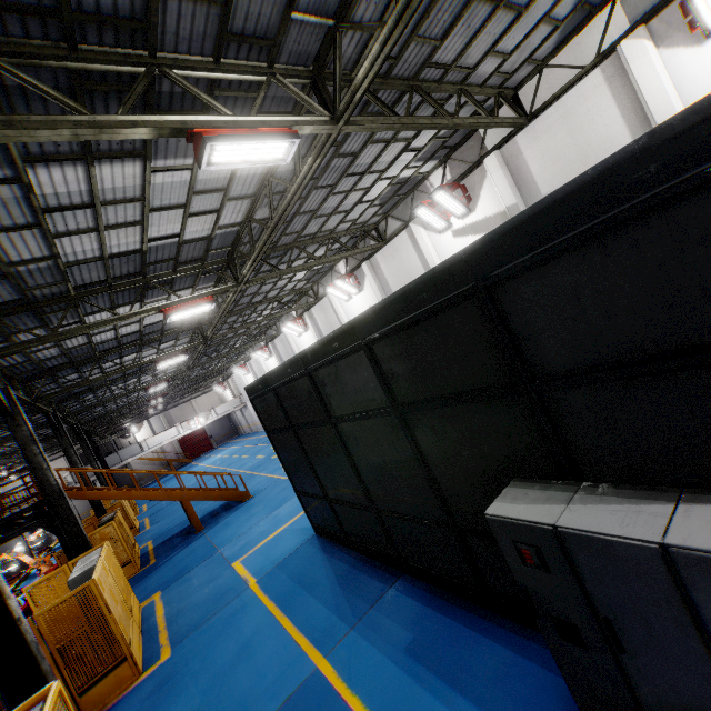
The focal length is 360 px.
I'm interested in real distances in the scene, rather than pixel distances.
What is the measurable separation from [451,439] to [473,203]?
11.5 m

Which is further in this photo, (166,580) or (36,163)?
(166,580)

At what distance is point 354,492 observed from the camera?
705 centimetres

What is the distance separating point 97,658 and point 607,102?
17.6 meters

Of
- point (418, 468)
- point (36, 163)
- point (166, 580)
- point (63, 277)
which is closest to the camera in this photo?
point (418, 468)

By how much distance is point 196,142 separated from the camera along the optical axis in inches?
205

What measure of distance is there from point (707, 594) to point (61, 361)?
64.9 ft

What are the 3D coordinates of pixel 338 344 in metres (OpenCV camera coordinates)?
(-0.26, -0.16, 5.37)

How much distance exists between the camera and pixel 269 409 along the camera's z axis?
356 inches

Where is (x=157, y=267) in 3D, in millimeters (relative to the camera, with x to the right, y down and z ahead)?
(-6227, -2774, 11164)

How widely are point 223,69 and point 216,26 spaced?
0.55 metres

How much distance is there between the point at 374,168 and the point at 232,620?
42.5ft

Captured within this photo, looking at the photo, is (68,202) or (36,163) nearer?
(36,163)

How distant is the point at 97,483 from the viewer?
3584 cm

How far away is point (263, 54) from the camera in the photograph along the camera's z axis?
588 cm

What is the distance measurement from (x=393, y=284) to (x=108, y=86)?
13779 millimetres

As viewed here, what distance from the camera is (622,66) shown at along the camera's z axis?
8930mm

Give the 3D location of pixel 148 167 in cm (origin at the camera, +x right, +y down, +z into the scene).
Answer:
(-404, -367, 694)

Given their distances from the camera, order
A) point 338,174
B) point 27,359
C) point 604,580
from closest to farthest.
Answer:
point 604,580 < point 338,174 < point 27,359

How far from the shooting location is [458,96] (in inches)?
364

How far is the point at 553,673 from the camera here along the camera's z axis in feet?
12.8

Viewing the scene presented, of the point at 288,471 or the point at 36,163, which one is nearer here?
the point at 36,163

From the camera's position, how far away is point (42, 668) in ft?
17.7
